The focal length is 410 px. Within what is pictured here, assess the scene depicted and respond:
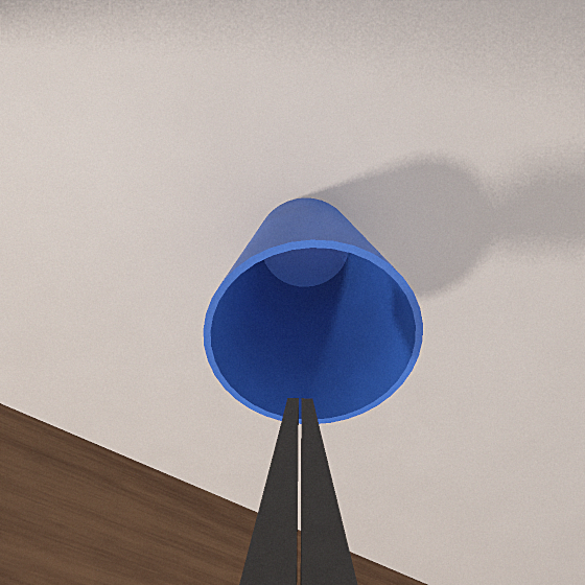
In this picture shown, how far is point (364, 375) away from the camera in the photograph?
197mm

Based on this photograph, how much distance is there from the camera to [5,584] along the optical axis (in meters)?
0.450

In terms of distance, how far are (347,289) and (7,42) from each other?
0.752 ft

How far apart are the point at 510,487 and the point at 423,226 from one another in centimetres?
27.6

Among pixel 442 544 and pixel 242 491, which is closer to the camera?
pixel 242 491

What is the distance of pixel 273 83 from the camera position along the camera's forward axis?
22.6cm

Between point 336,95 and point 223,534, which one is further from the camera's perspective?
point 223,534

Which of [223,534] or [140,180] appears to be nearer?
[140,180]

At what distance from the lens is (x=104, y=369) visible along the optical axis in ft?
1.035

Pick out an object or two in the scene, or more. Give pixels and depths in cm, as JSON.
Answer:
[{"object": "cup", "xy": [312, 318], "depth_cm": 24.9}]

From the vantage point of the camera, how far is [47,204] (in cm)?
25.6

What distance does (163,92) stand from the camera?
0.747ft

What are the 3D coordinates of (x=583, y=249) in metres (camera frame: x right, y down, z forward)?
(0.192, -0.029, 0.271)

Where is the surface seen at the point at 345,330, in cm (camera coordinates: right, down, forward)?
(3.0, 2.1, 22.9)

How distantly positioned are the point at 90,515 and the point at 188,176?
525 mm

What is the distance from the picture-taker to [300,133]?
0.779 feet

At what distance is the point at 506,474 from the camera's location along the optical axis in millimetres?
370

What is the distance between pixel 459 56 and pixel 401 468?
32.0 cm
